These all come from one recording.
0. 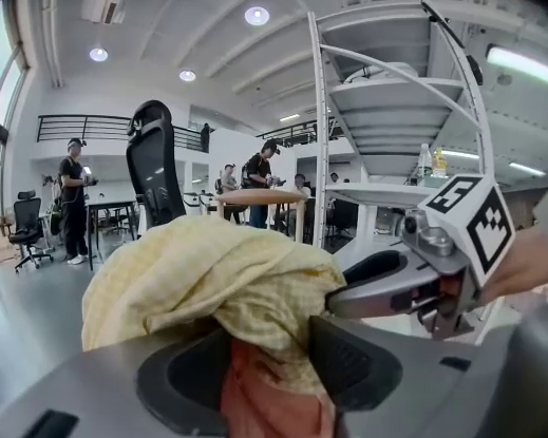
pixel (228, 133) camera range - 5.47 m
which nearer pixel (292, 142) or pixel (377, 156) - pixel (377, 156)
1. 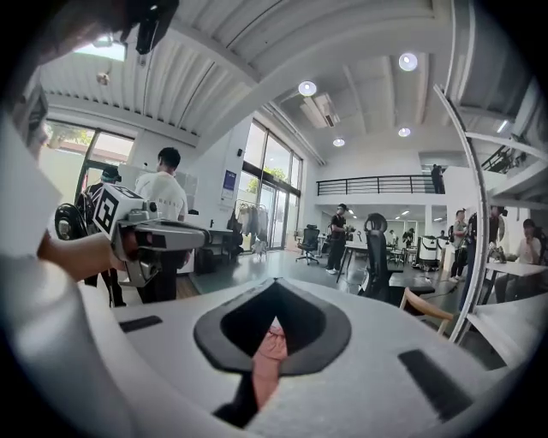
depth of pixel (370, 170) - 5.17 m
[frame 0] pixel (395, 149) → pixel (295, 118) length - 7.39 m
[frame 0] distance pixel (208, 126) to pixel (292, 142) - 3.65 m
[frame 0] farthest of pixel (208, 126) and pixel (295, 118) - pixel (295, 118)
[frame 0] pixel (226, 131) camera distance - 5.54 m
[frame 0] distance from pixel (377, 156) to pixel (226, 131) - 5.72 m
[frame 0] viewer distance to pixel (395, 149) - 1.08 m
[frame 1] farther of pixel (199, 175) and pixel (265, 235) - pixel (265, 235)
